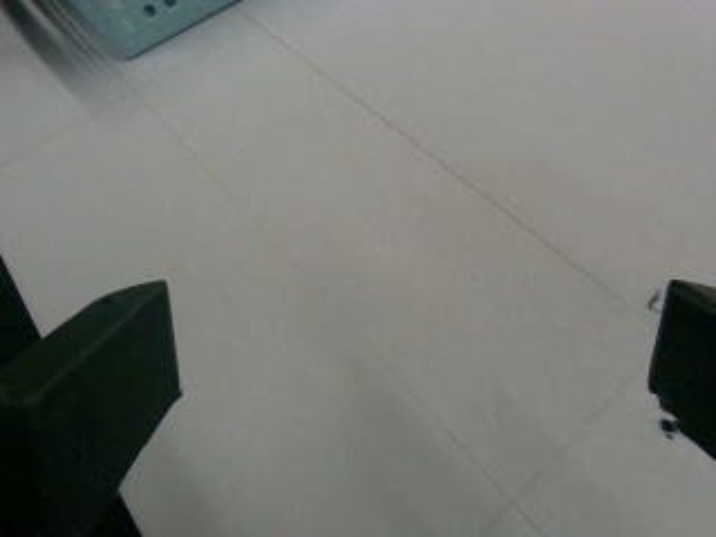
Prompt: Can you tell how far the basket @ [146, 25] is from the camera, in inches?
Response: About 12 in from the camera.

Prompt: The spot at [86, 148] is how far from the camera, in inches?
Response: Its depth is about 11 in.

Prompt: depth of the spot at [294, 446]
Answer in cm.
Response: That's 19 cm.

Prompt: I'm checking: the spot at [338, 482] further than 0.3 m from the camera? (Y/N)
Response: N

